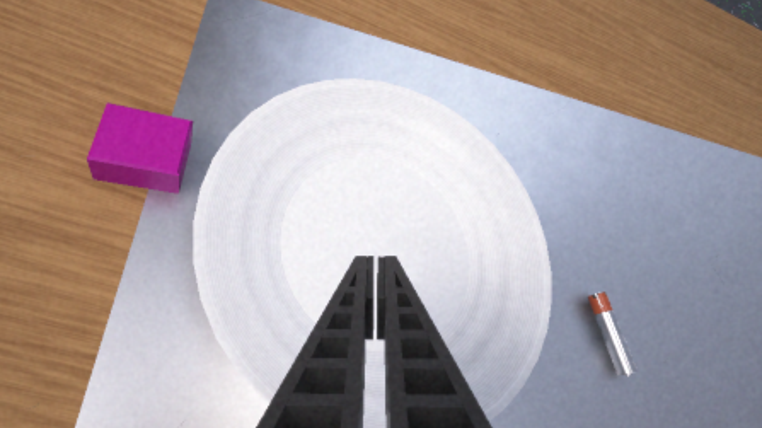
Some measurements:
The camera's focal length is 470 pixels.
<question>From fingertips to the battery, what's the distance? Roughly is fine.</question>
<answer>That's about 18 centimeters.</answer>
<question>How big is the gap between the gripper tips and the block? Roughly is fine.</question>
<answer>Roughly 12 centimeters.</answer>
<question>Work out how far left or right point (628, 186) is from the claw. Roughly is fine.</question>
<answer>18 centimeters to the right.</answer>
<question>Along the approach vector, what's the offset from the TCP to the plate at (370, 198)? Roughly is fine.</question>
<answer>About 9 centimeters.</answer>
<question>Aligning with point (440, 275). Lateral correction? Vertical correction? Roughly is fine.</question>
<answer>3 centimeters to the right and 4 centimeters down.</answer>
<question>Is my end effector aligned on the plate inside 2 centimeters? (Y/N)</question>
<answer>Y</answer>
